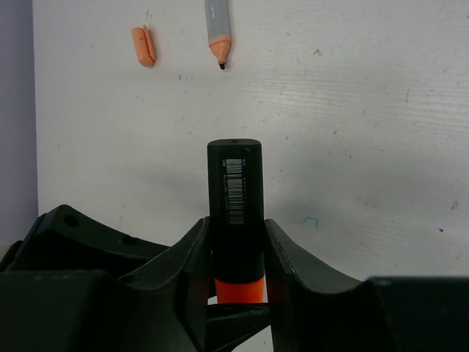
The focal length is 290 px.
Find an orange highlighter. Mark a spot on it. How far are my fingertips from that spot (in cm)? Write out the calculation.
Where the fingertips would meet: pixel (237, 215), depth ≈ 14.9 cm
Orange highlighter: pixel (235, 159), depth ≈ 12.5 cm
Ahead = object depth - fingertip depth = 12.5 - 14.9 = -2.4 cm
Right of the fingertips ≈ -0.1 cm
Down from the fingertips ≈ -2.7 cm
Total distance = sqrt(ahead^2 + right^2 + down^2) = sqrt((-2.4)^2 + (-0.1)^2 + (-2.7)^2) = 3.6 cm
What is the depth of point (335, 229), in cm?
25.1
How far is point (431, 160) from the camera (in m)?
0.208
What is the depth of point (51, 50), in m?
0.469
